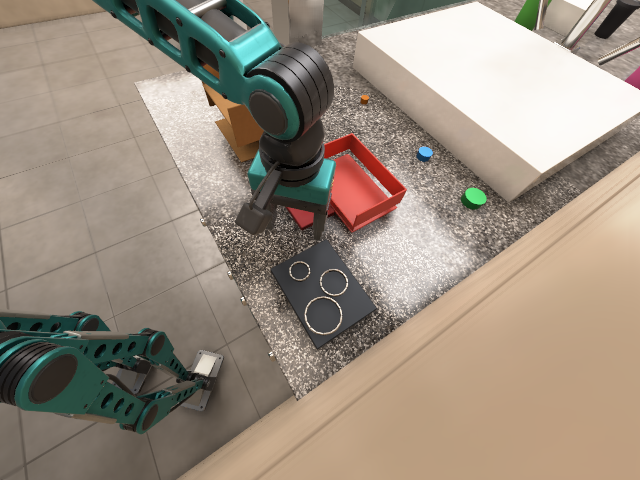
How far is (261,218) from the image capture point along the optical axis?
0.245 m

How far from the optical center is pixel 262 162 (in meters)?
0.277

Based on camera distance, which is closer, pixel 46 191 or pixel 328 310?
pixel 328 310

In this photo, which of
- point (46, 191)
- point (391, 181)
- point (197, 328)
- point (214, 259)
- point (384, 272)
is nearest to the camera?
point (384, 272)

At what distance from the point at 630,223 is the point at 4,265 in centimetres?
202.5

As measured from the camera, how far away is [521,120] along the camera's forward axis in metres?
0.489

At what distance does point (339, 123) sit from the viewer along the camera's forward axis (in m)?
0.574

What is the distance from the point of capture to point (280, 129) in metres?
0.219

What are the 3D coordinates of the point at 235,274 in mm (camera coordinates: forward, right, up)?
(393, -125, -51)

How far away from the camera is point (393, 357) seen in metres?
0.106

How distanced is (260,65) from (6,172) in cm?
226.6

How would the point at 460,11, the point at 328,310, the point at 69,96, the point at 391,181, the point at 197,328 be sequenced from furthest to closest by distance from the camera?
the point at 69,96 → the point at 197,328 → the point at 460,11 → the point at 391,181 → the point at 328,310

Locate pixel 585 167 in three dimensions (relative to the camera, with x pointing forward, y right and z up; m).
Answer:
(0.557, 0.558, 0.152)

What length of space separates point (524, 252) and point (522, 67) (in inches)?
26.14

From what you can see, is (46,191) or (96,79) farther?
(96,79)

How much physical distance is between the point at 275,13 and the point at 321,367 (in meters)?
0.818

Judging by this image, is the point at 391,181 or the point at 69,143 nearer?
the point at 391,181

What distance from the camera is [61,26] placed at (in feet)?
7.723

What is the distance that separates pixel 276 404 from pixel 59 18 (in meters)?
3.708

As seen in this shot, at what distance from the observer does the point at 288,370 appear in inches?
13.21

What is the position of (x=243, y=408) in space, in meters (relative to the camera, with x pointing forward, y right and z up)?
(1.072, -0.310, -0.682)

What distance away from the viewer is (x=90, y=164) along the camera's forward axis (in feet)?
5.331

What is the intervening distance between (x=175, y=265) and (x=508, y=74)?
4.795 feet
